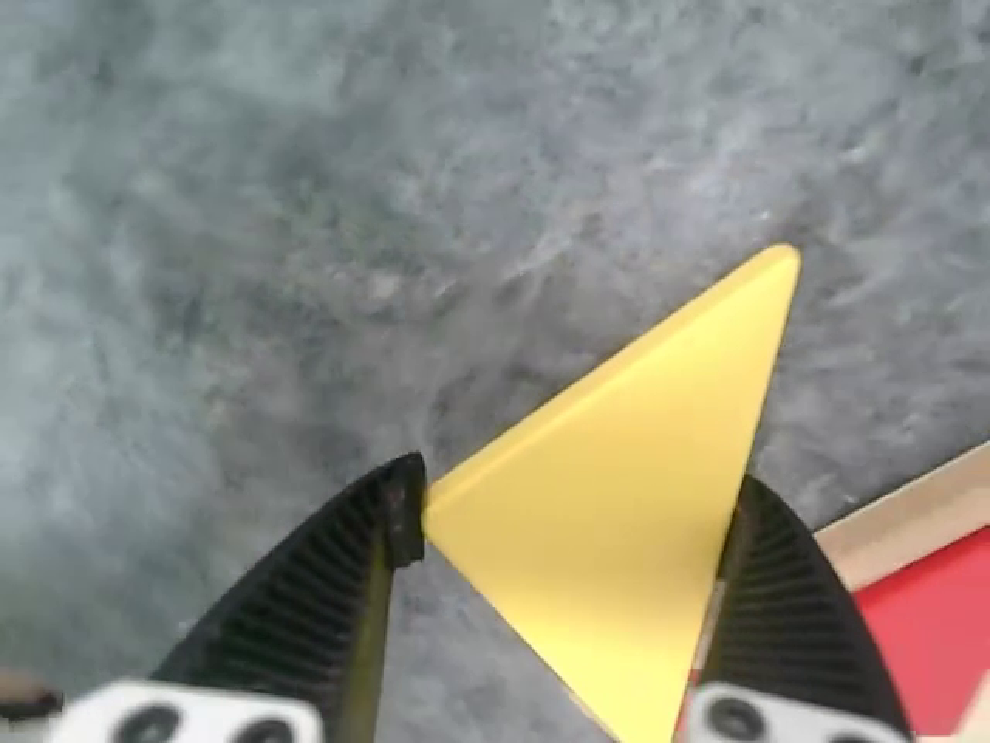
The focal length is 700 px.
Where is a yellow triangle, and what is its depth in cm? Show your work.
Position in the image: (585, 522)
Opposite edges: (500, 437), (734, 502)
Size in pixels = √((734 − 500)² + (502 − 437)²) = 243 px
True size ≈ 4.3 cm
Depth = focal length × true size ÷ size in pixels = 700 × 4.3 ÷ 243 = 12.4 cm
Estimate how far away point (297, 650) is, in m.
0.08
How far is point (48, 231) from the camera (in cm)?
12.0
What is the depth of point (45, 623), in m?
0.16
